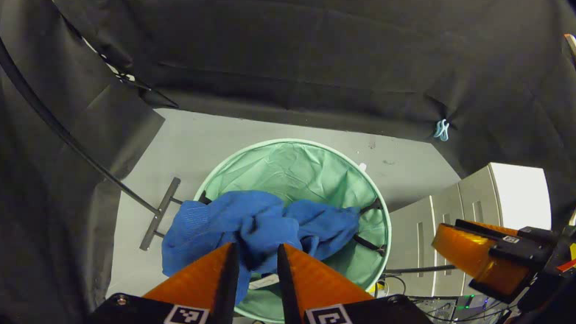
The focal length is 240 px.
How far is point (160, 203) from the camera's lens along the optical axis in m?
0.798

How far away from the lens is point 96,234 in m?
0.669

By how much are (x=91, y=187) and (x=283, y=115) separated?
0.901 m

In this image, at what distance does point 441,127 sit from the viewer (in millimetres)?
954

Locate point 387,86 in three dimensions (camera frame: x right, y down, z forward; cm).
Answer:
(39.5, -32.1, 81.3)

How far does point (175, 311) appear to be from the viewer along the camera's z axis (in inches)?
2.81

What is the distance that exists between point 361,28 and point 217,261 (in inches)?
29.42

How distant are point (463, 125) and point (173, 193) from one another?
50.55 inches

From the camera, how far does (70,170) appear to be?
0.582 m

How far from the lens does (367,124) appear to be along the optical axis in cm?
105.2

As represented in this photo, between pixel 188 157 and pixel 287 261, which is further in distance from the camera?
pixel 188 157

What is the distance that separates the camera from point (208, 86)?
32.34 inches

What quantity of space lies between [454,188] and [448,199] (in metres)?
0.040

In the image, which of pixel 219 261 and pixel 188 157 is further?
pixel 188 157

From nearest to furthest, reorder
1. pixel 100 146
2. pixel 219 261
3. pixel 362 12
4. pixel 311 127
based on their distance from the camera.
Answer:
pixel 219 261 → pixel 362 12 → pixel 100 146 → pixel 311 127

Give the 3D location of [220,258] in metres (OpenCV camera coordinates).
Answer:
(-0.042, 0.072, 0.137)

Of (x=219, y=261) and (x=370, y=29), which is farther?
(x=370, y=29)

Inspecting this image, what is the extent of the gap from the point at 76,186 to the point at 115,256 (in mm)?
341

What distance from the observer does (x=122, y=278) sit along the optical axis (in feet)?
2.041

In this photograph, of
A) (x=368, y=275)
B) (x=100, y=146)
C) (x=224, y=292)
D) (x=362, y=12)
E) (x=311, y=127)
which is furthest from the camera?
(x=311, y=127)

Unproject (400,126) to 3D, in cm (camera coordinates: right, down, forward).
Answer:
(54.7, -18.4, 103.7)

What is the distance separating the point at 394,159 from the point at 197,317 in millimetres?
1204

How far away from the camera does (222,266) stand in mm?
127
